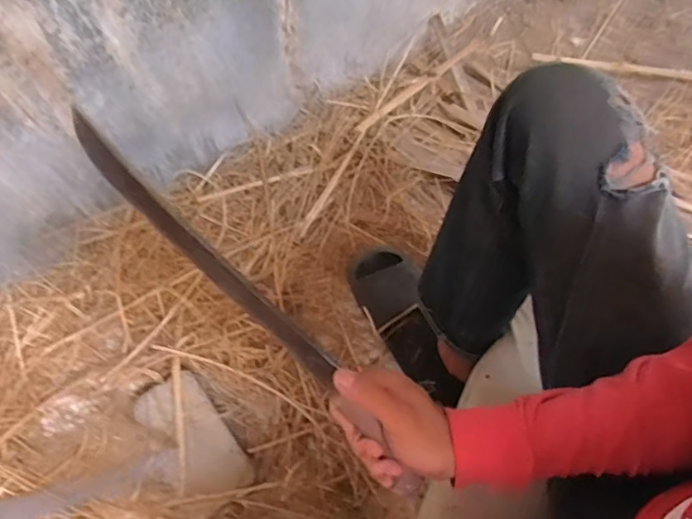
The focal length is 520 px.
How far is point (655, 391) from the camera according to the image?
40.1cm

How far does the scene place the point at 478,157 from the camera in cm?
52.0

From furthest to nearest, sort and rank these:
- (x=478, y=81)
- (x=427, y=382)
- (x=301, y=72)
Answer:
(x=478, y=81) > (x=301, y=72) > (x=427, y=382)

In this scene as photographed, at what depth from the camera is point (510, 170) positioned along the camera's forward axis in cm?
51.0

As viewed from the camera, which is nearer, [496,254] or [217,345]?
[496,254]

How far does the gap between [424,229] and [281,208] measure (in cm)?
26.6

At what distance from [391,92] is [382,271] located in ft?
1.372

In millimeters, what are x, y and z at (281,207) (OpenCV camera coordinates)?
(-120, -97, 971)

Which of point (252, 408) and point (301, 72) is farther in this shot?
point (301, 72)

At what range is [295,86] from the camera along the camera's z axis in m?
1.003

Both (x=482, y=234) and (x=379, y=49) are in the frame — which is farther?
(x=379, y=49)

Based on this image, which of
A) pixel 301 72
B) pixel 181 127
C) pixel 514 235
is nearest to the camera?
pixel 514 235

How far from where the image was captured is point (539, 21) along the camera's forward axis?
122.4 cm

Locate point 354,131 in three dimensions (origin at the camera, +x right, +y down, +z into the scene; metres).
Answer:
(0.016, -0.241, 0.983)

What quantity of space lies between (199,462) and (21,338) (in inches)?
14.96

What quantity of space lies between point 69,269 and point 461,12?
97.3 centimetres

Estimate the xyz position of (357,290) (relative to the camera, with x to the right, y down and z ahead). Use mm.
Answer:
(19, 52, 887)

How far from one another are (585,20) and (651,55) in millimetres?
160

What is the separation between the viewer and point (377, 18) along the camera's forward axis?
99.6 cm

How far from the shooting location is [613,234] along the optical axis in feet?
1.565

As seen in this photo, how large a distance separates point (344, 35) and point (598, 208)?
66.9 centimetres

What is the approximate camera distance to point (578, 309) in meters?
0.505

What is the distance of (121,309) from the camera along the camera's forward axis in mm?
870
